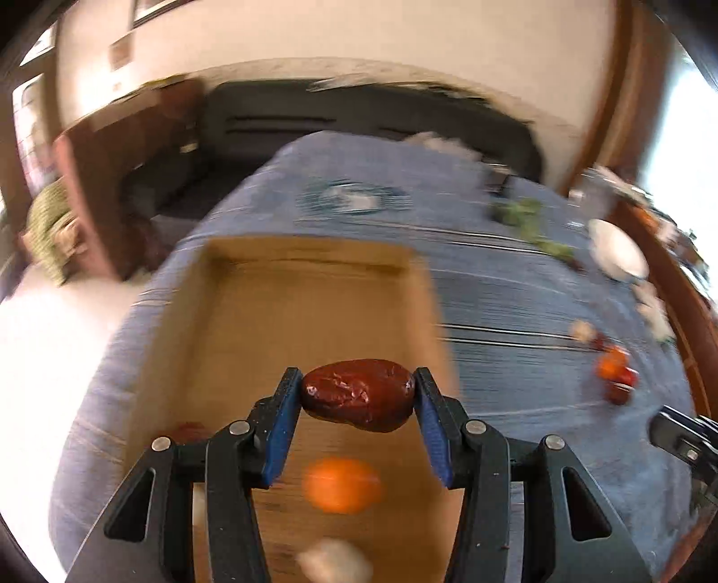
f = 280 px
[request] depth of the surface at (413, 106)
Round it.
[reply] Approximately 102 centimetres.
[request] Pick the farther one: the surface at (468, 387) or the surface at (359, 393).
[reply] The surface at (468, 387) is further.
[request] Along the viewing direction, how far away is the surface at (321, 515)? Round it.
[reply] It's about 13 centimetres away.
